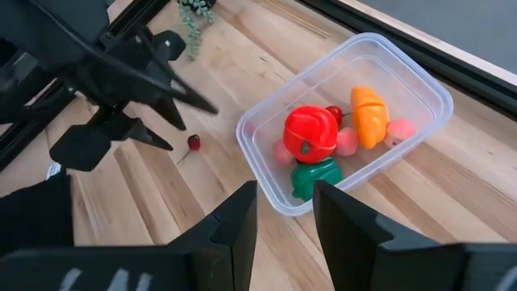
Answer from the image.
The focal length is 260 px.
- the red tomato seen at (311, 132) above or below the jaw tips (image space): above
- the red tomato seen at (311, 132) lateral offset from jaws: right 3.6 centimeters
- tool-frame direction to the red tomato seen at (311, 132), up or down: down
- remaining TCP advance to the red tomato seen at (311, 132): 15.3 centimeters
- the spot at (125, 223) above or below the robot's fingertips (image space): below
